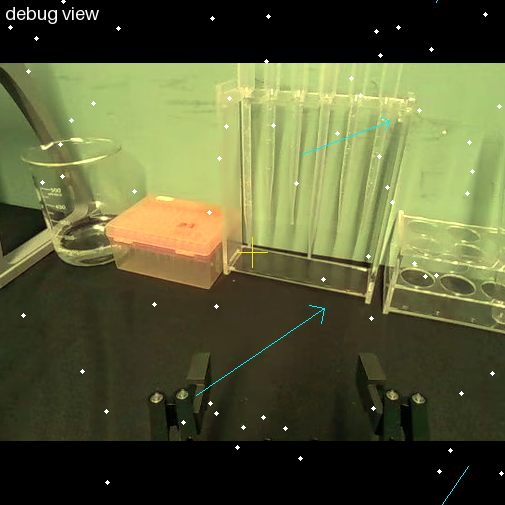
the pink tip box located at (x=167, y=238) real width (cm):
11.9
